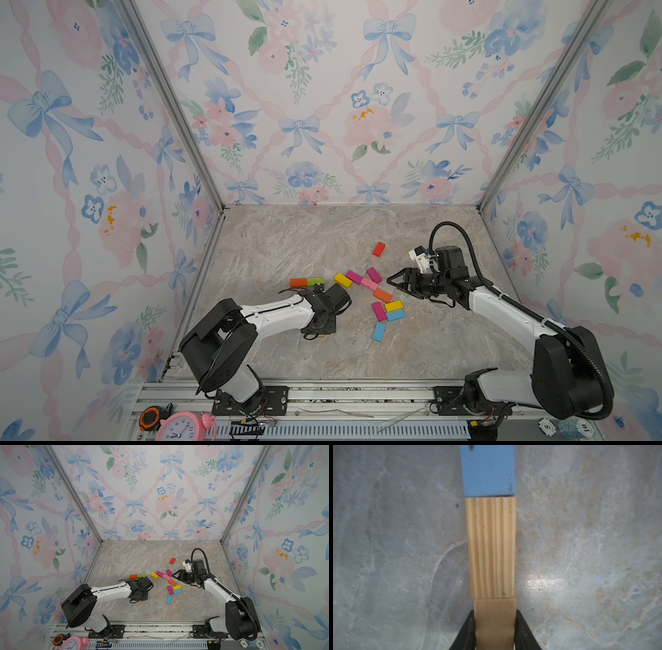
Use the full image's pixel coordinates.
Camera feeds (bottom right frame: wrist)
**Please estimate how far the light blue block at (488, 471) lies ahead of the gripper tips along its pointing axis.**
7 mm

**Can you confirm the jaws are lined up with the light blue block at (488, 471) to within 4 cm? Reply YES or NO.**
NO

